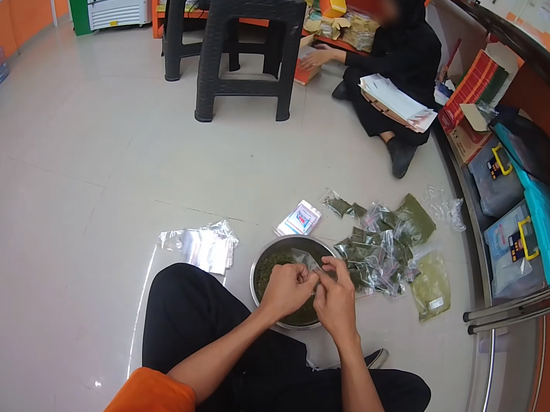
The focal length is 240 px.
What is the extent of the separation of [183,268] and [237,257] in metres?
0.195

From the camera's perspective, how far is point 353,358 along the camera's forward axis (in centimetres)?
32.1

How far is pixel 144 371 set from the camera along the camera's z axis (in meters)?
0.254

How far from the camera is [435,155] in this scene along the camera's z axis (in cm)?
102.1

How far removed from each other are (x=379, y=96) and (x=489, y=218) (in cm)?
70.0

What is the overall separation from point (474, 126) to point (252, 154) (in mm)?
920

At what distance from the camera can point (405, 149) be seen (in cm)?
81.2

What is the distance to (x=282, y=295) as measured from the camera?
1.208ft

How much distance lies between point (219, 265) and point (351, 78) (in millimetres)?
891

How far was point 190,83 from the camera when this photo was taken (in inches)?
34.58

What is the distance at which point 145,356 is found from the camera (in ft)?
1.075

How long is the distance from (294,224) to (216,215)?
8.53 inches

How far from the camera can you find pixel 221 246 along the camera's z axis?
59.7cm

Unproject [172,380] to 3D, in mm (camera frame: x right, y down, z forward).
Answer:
(-157, 261, 262)

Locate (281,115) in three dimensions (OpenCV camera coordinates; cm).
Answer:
(2.2, -33.8, 84.8)

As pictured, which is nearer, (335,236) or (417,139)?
(335,236)

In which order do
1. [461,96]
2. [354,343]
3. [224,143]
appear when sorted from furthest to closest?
[461,96], [224,143], [354,343]

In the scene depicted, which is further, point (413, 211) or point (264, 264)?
point (413, 211)

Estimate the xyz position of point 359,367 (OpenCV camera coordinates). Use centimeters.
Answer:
(13.8, 27.2, 31.4)

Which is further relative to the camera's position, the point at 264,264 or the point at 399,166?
the point at 399,166

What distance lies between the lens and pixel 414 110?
2.738 ft

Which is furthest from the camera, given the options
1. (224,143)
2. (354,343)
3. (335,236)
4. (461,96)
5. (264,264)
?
(461,96)

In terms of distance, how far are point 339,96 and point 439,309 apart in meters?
0.981
